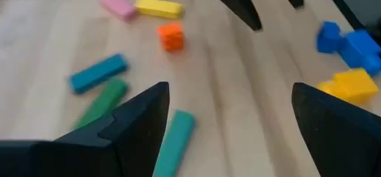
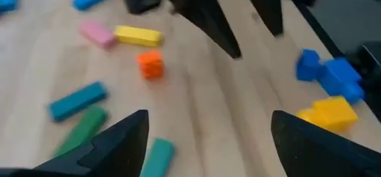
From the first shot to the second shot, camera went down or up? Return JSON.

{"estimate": "up"}

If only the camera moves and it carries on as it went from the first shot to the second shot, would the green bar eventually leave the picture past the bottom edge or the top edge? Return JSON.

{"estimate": "the bottom edge"}

